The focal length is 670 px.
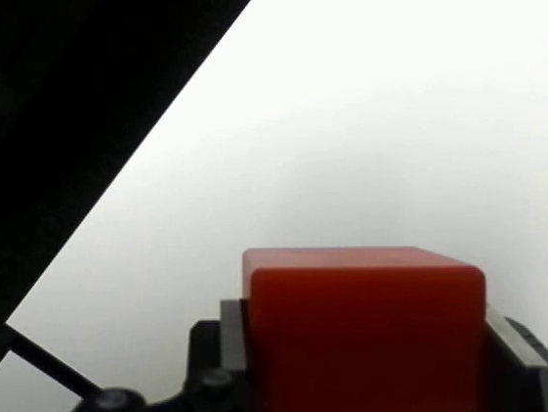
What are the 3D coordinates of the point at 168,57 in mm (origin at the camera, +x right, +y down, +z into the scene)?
(-164, -227, 1036)

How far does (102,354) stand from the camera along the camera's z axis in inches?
12.06

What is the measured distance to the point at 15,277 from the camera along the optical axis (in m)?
1.032

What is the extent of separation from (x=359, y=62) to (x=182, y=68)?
762 millimetres

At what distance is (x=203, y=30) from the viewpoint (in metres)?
1.040

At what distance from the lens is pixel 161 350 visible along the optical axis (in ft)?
1.023

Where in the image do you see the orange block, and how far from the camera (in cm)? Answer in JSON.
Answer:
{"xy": [368, 396], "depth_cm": 14.8}

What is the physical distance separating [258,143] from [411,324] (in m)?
0.176

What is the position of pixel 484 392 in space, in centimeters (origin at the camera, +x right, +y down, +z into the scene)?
(4.7, 4.2, 15.1)

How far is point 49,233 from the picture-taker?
1034 mm

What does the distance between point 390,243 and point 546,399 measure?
20.8 centimetres

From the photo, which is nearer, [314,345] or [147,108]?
[314,345]

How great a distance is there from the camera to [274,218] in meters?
0.316

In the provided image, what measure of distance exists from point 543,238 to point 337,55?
0.137 m

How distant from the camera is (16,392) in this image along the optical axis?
303 mm

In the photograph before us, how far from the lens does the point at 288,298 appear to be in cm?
14.6

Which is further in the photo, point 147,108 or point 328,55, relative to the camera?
point 147,108

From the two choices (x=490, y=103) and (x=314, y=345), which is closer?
(x=314, y=345)
